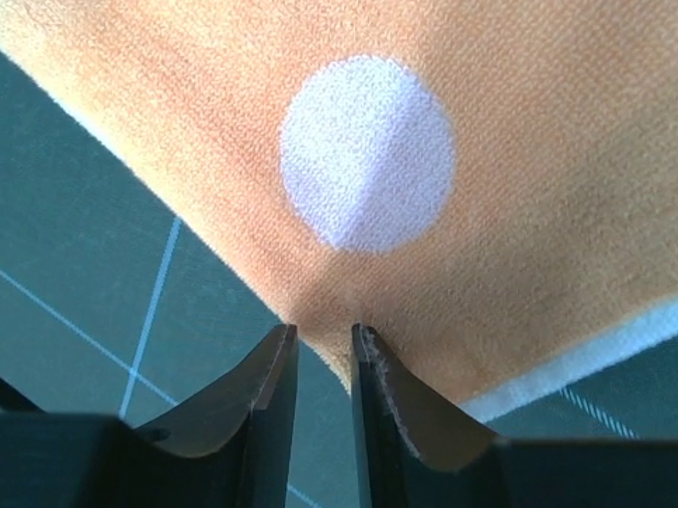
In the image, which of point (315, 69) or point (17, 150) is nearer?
point (315, 69)

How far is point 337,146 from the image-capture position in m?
0.130

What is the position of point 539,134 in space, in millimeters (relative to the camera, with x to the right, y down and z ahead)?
(41, -24, 113)

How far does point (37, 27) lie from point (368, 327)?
12.0 centimetres

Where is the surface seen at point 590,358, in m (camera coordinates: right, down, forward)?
(0.059, 0.025, 0.129)

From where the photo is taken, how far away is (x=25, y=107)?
19.0cm

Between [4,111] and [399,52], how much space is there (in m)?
0.155

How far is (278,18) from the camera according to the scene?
0.122 metres

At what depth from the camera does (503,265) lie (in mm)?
126

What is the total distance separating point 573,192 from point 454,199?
2.5 centimetres

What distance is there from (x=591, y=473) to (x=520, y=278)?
98 millimetres

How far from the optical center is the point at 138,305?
208mm

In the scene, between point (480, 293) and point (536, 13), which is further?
point (480, 293)

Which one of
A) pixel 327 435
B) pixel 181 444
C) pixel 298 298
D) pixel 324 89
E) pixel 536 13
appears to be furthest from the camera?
pixel 327 435

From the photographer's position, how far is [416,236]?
5.19 inches

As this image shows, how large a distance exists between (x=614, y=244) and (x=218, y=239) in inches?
3.93

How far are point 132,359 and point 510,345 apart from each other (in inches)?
6.15

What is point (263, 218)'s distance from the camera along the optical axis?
0.477ft

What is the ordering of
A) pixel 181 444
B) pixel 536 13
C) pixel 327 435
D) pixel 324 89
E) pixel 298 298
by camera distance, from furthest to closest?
1. pixel 327 435
2. pixel 298 298
3. pixel 324 89
4. pixel 536 13
5. pixel 181 444

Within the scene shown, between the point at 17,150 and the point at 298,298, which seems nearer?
the point at 298,298

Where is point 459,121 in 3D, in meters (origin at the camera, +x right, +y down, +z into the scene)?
(0.025, -0.028, 0.117)

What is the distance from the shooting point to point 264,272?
0.154 m

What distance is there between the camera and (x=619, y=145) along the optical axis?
0.356ft
